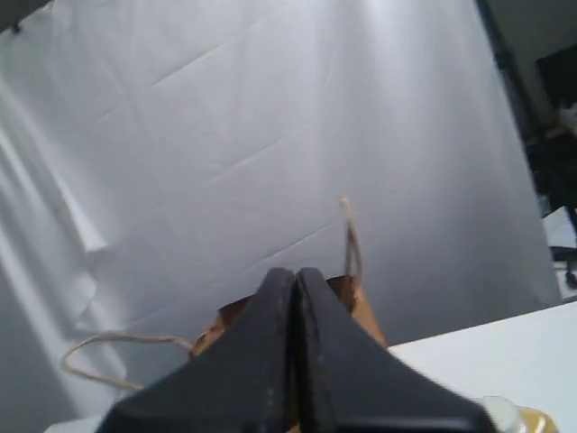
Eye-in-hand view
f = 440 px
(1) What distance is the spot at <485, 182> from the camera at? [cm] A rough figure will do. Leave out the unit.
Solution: 100
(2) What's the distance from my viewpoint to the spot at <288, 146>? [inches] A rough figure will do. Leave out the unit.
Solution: 42
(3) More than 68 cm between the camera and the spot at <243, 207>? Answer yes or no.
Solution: Yes
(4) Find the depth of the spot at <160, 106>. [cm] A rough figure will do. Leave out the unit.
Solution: 109
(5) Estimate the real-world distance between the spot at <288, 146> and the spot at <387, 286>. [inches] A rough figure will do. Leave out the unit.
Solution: 17
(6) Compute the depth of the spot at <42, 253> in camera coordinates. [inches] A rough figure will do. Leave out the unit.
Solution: 46
